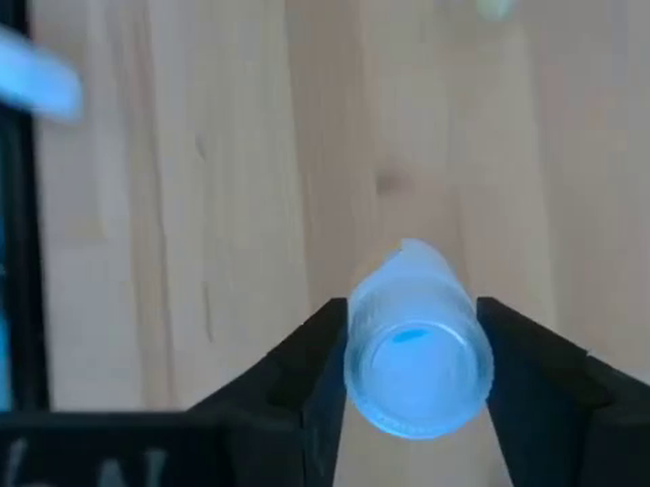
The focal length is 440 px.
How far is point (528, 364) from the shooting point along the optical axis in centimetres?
6.9

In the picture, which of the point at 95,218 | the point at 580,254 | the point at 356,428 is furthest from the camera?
the point at 95,218

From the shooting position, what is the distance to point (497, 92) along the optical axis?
0.806ft

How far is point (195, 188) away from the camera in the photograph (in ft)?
0.966

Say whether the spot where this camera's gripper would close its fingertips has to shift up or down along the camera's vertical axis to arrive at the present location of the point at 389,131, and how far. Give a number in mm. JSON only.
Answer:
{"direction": "up", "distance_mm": 85}

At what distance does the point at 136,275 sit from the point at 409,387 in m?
0.259

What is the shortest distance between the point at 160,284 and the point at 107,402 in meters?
0.089

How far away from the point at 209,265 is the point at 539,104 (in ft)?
0.735

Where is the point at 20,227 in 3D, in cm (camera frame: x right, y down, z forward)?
(-21.1, -1.1, 32.5)

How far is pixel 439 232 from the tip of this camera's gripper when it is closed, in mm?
154

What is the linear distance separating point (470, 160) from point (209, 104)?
0.171 meters

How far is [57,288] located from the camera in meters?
0.321

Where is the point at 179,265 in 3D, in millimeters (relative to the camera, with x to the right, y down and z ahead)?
(-94, 14, 296)

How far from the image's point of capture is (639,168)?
0.225 m

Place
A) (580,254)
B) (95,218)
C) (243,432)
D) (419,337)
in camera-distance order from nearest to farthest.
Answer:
(243,432) < (419,337) < (580,254) < (95,218)

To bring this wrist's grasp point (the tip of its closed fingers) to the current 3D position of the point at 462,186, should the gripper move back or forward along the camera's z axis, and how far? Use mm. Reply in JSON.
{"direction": "forward", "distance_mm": 142}

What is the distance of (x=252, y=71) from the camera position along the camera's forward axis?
286mm

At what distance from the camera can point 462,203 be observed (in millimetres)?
249

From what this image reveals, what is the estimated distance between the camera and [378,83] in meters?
0.264

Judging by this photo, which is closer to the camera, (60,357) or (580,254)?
(580,254)

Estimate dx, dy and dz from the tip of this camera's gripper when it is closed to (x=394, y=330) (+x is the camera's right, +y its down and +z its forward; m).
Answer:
(-0.007, 0.000, -0.020)

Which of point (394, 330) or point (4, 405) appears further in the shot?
point (4, 405)

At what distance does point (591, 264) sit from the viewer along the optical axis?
23.0 cm

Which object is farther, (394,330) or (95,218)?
(95,218)

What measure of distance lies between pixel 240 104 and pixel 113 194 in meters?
0.107

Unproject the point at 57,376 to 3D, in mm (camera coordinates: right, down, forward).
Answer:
(-183, 92, 319)
